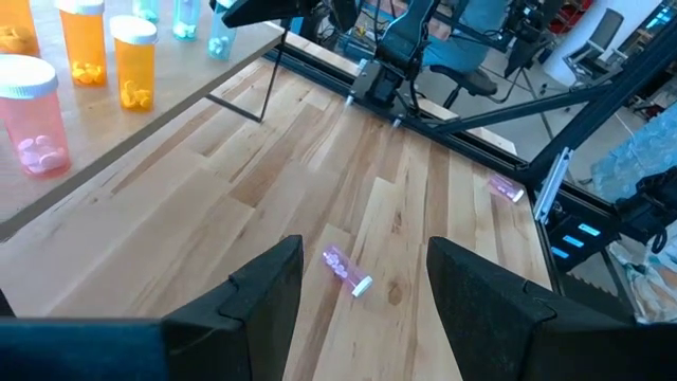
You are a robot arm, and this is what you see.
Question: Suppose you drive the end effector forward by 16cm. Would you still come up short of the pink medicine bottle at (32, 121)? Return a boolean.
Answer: false

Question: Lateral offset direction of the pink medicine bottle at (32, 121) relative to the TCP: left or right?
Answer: left

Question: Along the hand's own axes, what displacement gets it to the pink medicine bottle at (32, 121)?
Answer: left 16.7cm, then up 3.1cm, then forward 7.7cm

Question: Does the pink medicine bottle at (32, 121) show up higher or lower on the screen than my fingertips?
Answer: higher

